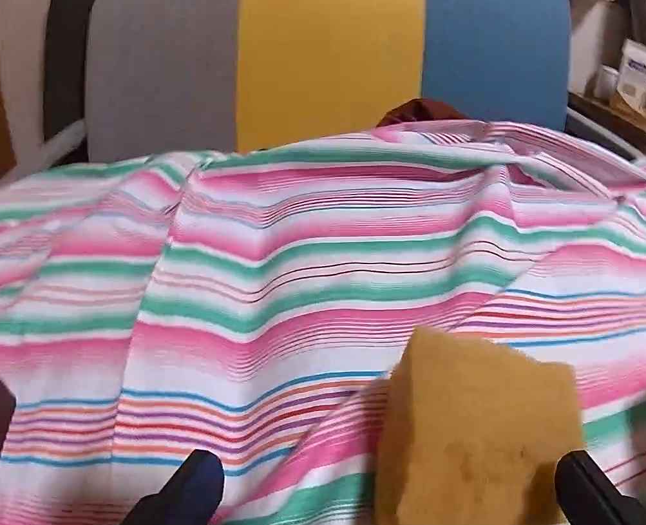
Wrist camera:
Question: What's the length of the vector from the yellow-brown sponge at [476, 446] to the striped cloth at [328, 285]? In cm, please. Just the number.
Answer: 12

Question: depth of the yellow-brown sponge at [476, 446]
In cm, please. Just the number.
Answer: 10

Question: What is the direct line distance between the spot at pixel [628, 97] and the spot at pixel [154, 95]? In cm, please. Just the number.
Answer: 120

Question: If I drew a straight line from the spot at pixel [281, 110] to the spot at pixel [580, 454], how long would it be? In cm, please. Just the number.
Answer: 79

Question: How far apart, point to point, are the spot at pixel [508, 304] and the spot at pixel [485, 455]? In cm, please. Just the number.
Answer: 10

